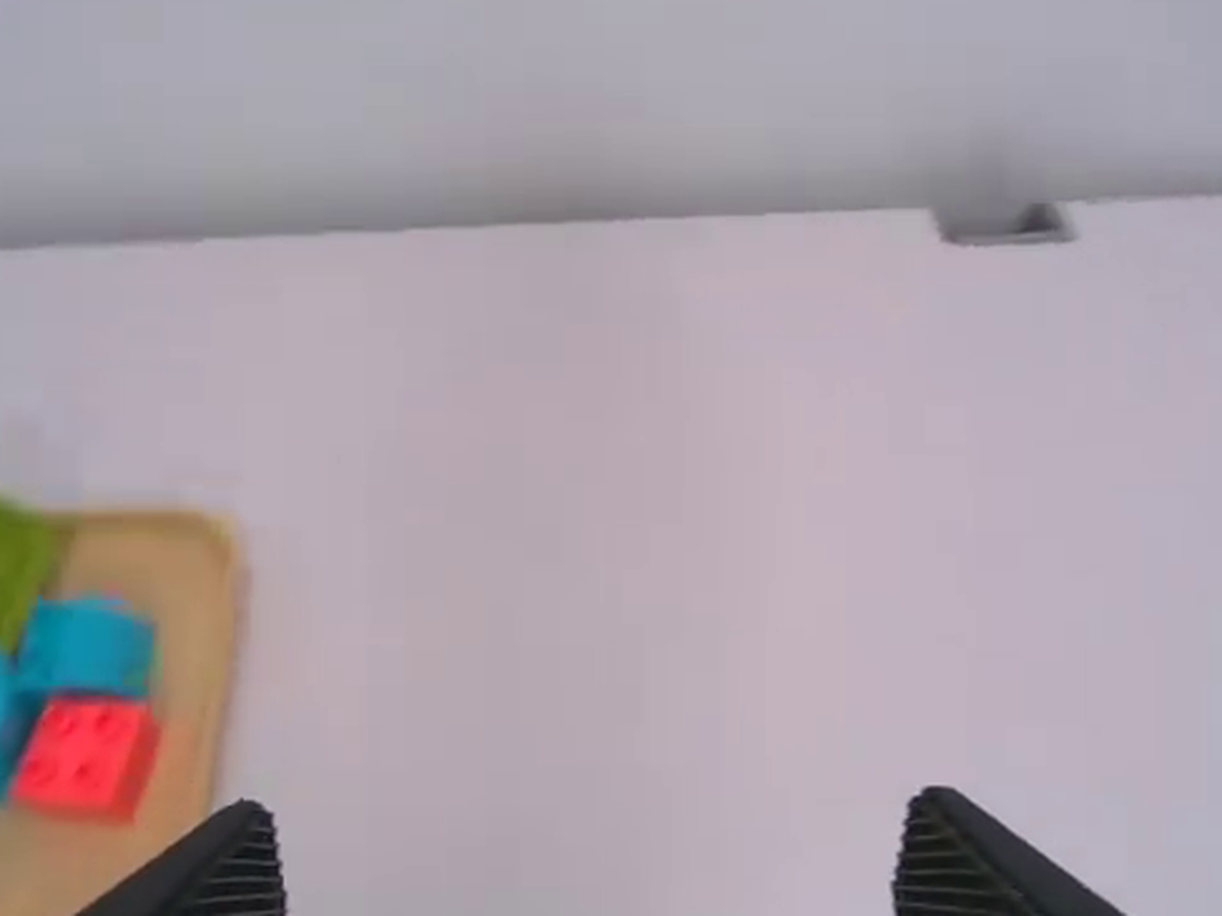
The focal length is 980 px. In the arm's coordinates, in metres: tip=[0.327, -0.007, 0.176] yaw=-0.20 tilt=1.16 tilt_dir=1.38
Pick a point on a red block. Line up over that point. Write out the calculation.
Red block: pixel (91, 756)
Going straight down, the gripper lands: below the image
Offset right in the image ≈ -0.152 m
Offset up in the image ≈ 0.095 m
Image right, in the arm's axes = (cos(yaw), sin(yaw)) = (cos(-0.20), sin(-0.20)) = (0.980, -0.199)
Image up, in the arm's axes = (-sin(yaw), cos(yaw)) = (0.199, 0.980)
Move = offset right × image right + offset up × image up = -0.152 × (0.980, -0.199) + 0.095 × (0.199, 0.980) = (-0.130, 0.123) m
Goal = tip + move = (0.327, -0.007) + (-0.130, 0.123) = (0.197, 0.116) m
Distance to move = √((-0.130)² + 0.123²) = 0.179 m
Lined up before moving (within 0.02 m)? 0.179 ≥ 0.02, so no
